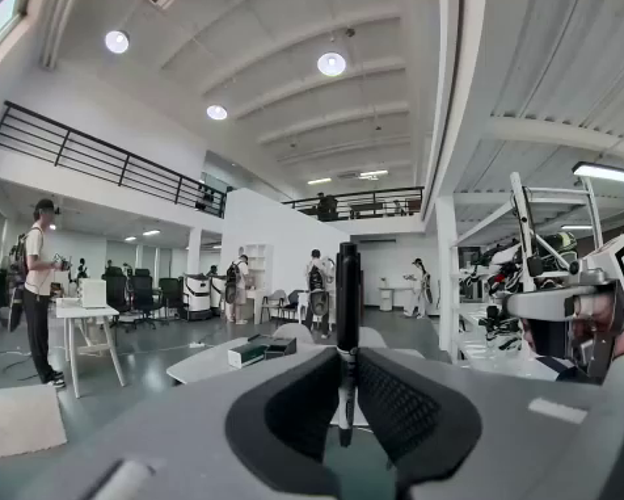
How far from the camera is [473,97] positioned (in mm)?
940

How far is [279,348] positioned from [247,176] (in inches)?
320.99

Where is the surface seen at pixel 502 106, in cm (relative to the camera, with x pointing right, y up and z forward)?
(173.4, 140.6, 109.1)

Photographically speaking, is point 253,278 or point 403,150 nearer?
point 253,278

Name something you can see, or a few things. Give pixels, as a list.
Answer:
- black marker (349, 302)

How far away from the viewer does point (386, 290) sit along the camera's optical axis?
578.9 cm

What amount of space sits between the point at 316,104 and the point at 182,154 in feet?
13.871

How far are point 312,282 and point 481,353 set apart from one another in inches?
108.33

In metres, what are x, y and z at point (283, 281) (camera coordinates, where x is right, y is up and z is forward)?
(-0.718, -0.789, 4.986)

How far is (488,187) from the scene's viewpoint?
102.04 inches

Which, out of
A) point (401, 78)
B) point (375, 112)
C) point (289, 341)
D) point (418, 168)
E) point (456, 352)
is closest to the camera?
point (289, 341)

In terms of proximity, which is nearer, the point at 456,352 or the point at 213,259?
the point at 456,352

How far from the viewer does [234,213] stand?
6063 mm

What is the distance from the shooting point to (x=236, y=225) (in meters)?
5.914

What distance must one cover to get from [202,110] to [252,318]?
6255 millimetres

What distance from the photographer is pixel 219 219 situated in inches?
244.89

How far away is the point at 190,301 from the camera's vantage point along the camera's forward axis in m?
4.460

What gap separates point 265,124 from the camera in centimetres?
649.0
